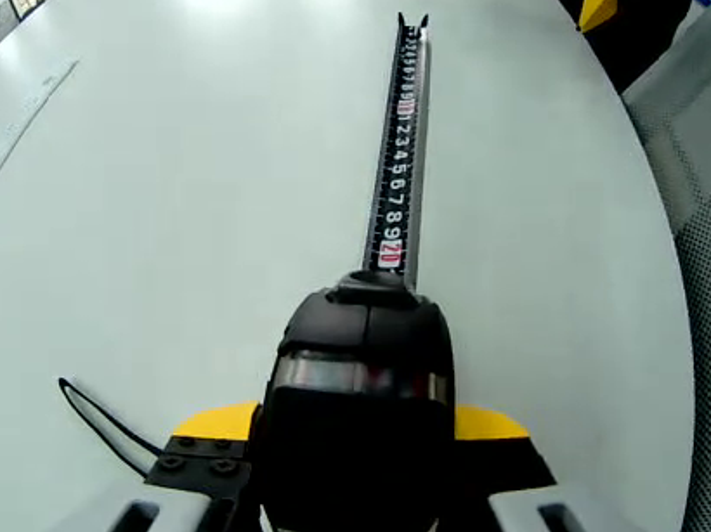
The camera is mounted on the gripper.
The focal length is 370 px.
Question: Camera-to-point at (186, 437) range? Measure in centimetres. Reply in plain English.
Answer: From the viewpoint of this photo, the point at (186, 437) is 8.2 centimetres away.

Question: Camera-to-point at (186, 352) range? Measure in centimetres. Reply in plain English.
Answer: From the viewpoint of this photo, the point at (186, 352) is 15.7 centimetres away.

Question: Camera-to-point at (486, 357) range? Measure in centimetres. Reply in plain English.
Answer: From the viewpoint of this photo, the point at (486, 357) is 15.2 centimetres away.

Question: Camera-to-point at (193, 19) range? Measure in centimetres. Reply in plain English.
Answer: From the viewpoint of this photo, the point at (193, 19) is 29.8 centimetres away.

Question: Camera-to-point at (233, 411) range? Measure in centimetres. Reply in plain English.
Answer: From the viewpoint of this photo, the point at (233, 411) is 9.7 centimetres away.

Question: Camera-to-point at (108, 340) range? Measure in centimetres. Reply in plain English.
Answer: From the viewpoint of this photo, the point at (108, 340) is 15.8 centimetres away.

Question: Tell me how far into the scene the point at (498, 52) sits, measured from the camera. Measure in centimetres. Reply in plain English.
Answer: The camera sees the point at (498, 52) at a depth of 25.1 centimetres.

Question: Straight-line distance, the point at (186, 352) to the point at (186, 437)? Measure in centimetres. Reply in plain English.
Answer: Measured in 3D, the distance from the point at (186, 352) to the point at (186, 437) is 8.3 centimetres.

